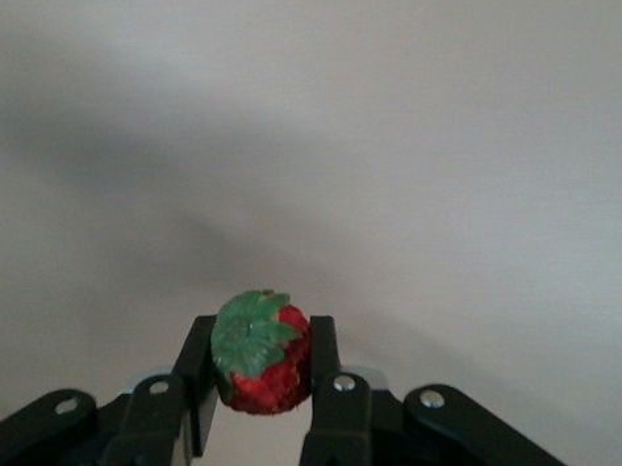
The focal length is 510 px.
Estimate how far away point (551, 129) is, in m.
0.220
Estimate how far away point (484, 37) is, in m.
0.226
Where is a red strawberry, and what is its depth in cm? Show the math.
Position in the image: (261, 340)
Endpoints: (260, 290), (260, 414)
Size in pixels = 414 − 290 = 124 px
Physical size ≈ 3.3 cm
Depth = focal length × physical size ÷ size in pixels = 510 × 3.3 ÷ 124 = 13.6 cm
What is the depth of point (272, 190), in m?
0.236
